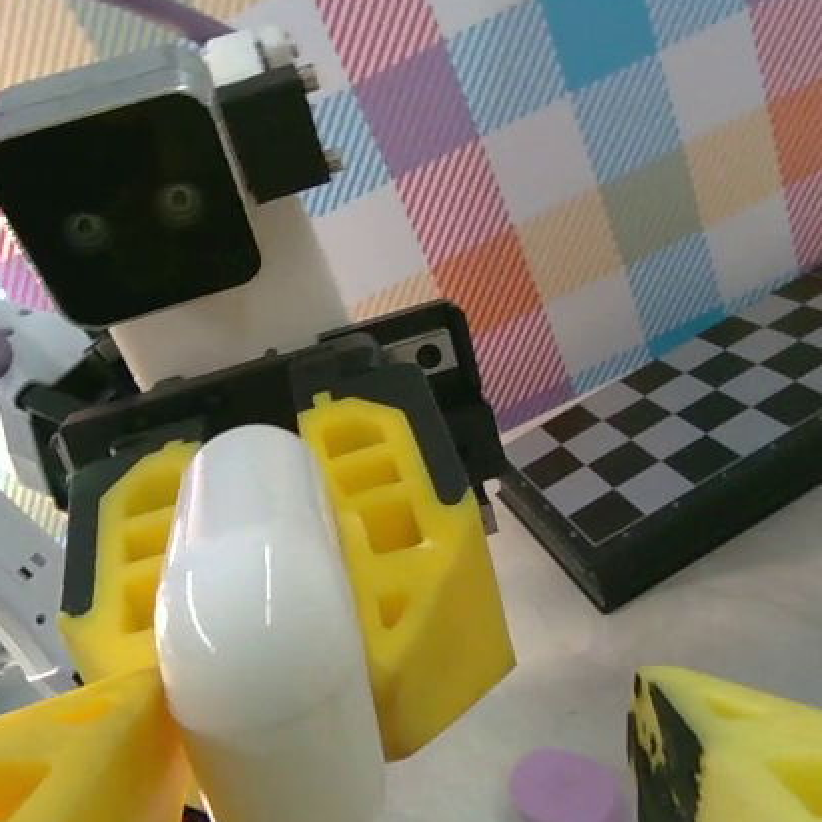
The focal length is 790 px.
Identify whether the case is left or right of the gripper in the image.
Left
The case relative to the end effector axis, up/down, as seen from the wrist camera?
Up by 1.4cm
